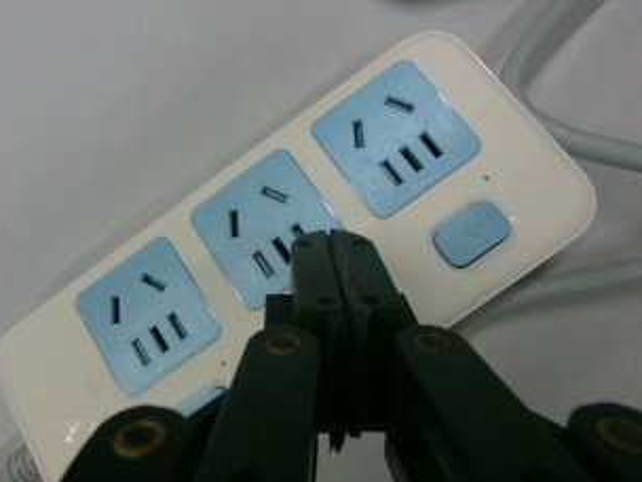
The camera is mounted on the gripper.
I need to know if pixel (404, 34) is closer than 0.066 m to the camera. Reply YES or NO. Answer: NO
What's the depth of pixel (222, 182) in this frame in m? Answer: 0.130
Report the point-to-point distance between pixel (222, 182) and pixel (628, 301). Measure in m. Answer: 0.125
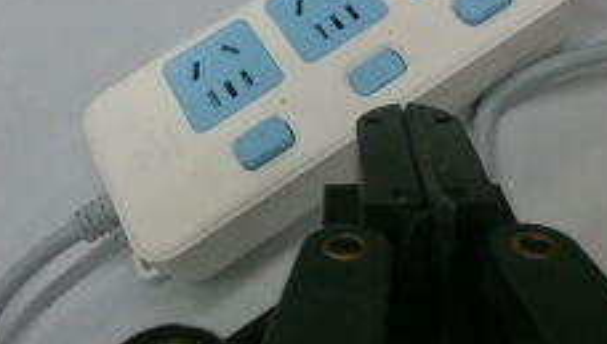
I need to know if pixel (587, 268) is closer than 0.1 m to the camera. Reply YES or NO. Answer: YES
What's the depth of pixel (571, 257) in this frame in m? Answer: 0.070
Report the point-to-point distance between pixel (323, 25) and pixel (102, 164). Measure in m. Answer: 0.086
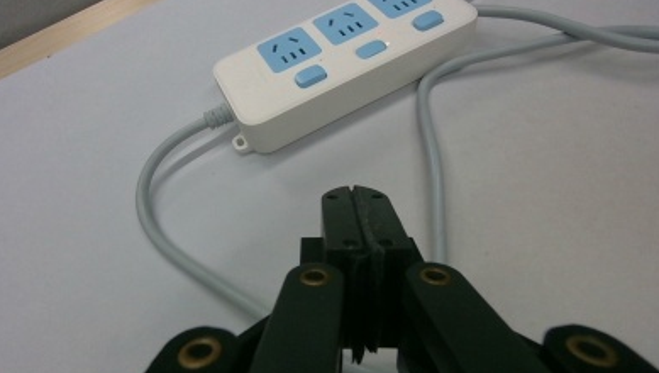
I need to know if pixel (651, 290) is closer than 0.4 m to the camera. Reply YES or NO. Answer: YES
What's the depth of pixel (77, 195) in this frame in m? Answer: 0.236
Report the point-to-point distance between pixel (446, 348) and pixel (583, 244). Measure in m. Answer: 0.163
